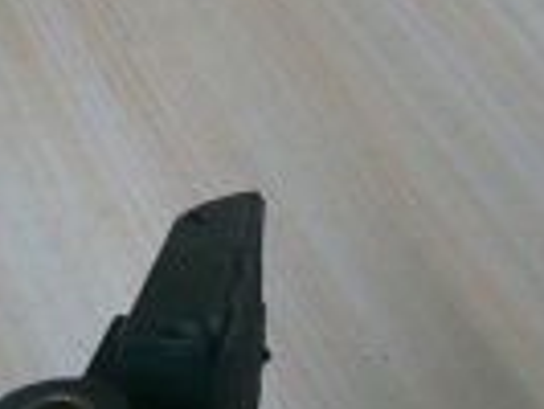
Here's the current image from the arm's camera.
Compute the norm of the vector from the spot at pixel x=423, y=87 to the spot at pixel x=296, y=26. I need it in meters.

Approx. 0.031 meters.

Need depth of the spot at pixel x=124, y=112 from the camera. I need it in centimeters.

Approx. 19.5 centimeters.

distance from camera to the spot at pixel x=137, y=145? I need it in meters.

Approx. 0.192 meters.

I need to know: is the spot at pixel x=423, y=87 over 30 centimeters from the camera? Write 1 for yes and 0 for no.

0

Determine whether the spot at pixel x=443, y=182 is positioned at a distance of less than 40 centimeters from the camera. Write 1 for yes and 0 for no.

1

